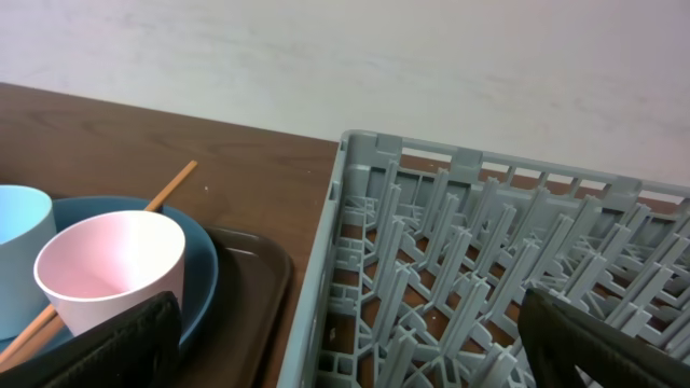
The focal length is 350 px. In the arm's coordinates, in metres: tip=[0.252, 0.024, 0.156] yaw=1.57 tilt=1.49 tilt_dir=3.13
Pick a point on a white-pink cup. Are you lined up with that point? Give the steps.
White-pink cup: pixel (111, 260)
Going straight down, the gripper lands: below the picture
Error right in the picture ≈ -0.148 m
Error up in the picture ≈ 0.120 m
Picture right, in the arm's axes = (cos(yaw), sin(yaw)) = (cos(1.57), sin(1.57)) = (0.001, 1.000)
Picture up, in the arm's axes = (-sin(yaw), cos(yaw)) = (-1.000, 0.001)
Move = error right × picture right + error up × picture up = -0.148 × (0.001, 1.000) + 0.120 × (-1.000, 0.001) = (-0.120, -0.148) m
New position = tip + move = (0.252, 0.024) + (-0.120, -0.148) = (0.132, -0.124) m
Length of the move = √((-0.120)² + (-0.148)²) = 0.191 m
Lined up (within 0.02 m)? 0.191 ≥ 0.02, so no
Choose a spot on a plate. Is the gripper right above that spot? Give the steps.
Plate: pixel (72, 209)
Going straight down, the gripper lands: below the picture
Error right in the picture ≈ -0.223 m
Error up in the picture ≈ 0.189 m
Picture right, in the arm's axes = (cos(yaw), sin(yaw)) = (cos(1.57), sin(1.57)) = (0.001, 1.000)
Picture up, in the arm's axes = (-sin(yaw), cos(yaw)) = (-1.000, 0.001)
Move = error right × picture right + error up × picture up = -0.223 × (0.001, 1.000) + 0.189 × (-1.000, 0.001) = (-0.189, -0.223) m
New position = tip + move = (0.252, 0.024) + (-0.189, -0.223) = (0.063, -0.199) m
Length of the move = √((-0.189)² + (-0.223)²) = 0.292 m
Lined up (within 0.02 m)? 0.292 ≥ 0.02, so no
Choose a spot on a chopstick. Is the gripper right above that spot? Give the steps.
Chopstick: pixel (46, 324)
Going straight down, the gripper lands: below the picture
Error right in the picture ≈ -0.180 m
Error up in the picture ≈ 0.091 m
Picture right, in the arm's axes = (cos(yaw), sin(yaw)) = (cos(1.57), sin(1.57)) = (0.001, 1.000)
Picture up, in the arm's axes = (-sin(yaw), cos(yaw)) = (-1.000, 0.001)
Move = error right × picture right + error up × picture up = -0.180 × (0.001, 1.000) + 0.091 × (-1.000, 0.001) = (-0.091, -0.180) m
New position = tip + move = (0.252, 0.024) + (-0.091, -0.180) = (0.161, -0.156) m
Length of the move = √((-0.091)² + (-0.180)²) = 0.202 m
Lined up (within 0.02 m)? 0.202 ≥ 0.02, so no
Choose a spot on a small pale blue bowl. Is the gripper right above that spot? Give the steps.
Small pale blue bowl: pixel (19, 240)
Going straight down, the gripper lands: below the picture
Error right in the picture ≈ -0.186 m
Error up in the picture ≈ 0.102 m
Picture right, in the arm's axes = (cos(yaw), sin(yaw)) = (cos(1.57), sin(1.57)) = (0.001, 1.000)
Picture up, in the arm's axes = (-sin(yaw), cos(yaw)) = (-1.000, 0.001)
Move = error right × picture right + error up × picture up = -0.186 × (0.001, 1.000) + 0.102 × (-1.000, 0.001) = (-0.102, -0.186) m
New position = tip + move = (0.252, 0.024) + (-0.102, -0.186) = (0.150, -0.162) m
Length of the move = √((-0.102)² + (-0.186)²) = 0.212 m
Lined up (within 0.02 m)? 0.212 ≥ 0.02, so no
